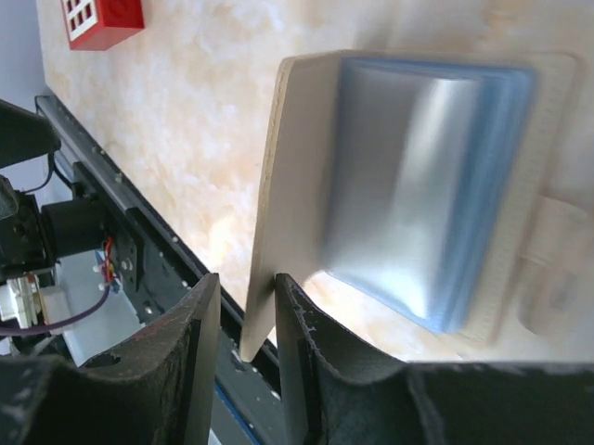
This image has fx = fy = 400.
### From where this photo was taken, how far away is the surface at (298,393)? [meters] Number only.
0.078

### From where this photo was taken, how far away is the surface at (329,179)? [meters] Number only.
0.188

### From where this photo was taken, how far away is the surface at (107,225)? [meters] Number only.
0.438

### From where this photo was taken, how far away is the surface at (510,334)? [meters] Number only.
0.151

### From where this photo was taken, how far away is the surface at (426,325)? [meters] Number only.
0.174

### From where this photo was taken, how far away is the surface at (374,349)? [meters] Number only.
0.082

